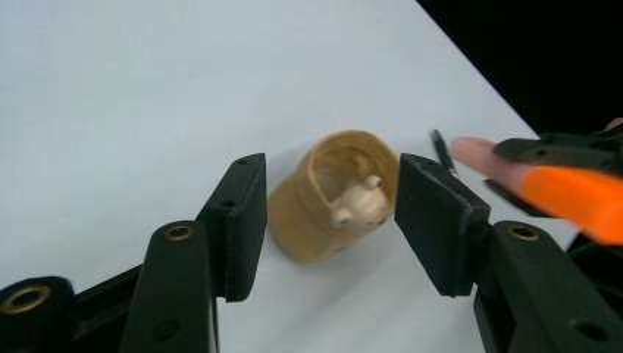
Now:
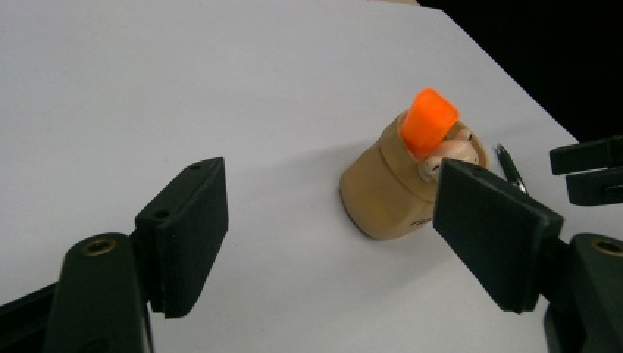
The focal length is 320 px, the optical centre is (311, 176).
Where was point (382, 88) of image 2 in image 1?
[315, 83]
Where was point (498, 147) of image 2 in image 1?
[435, 133]
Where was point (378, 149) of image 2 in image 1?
[293, 185]
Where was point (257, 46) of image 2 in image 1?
[170, 48]
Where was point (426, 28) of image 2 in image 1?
out of view
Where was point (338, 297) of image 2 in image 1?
[265, 331]
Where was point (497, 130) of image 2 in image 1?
[434, 115]
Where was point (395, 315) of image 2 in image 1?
[323, 337]
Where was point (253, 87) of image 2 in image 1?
[167, 104]
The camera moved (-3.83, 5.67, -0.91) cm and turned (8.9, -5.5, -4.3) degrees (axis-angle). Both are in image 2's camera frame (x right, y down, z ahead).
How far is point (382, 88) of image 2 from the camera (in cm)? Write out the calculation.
In image 1: (315, 83)
Lens distortion: small
Without the rotation = (315, 83) rotated by (-8.9, 5.5, 4.3) degrees = (350, 136)
Shift in y = 136 - 88 = 48 px
Pixels from centre = 136 - 176 = -40 px
Depth = (focal length · move down - pixels from centre · move ahead) / shift = (320 · 5.67 - (-40) · (-0.91)) / 48 = (1814.4 - 36.4) / 48 = 1778 / 48 = 37.0 cm
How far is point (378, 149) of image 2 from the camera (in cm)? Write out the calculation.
In image 1: (293, 185)
Lens distortion: small
Without the rotation = (293, 185) rotated by (-8.9, 5.5, 4.3) degrees = (321, 235)
Shift in y = 235 - 149 = 86 px
Pixels from centre = 235 - 176 = 59 px
Depth = (focal length · move down - pixels from centre · move ahead) / shift = (320 · 5.67 - 59 · (-0.91)) / 86 = (1814.4 - (-53.69)) / 86 = 1868.09 / 86 = 21.7 cm
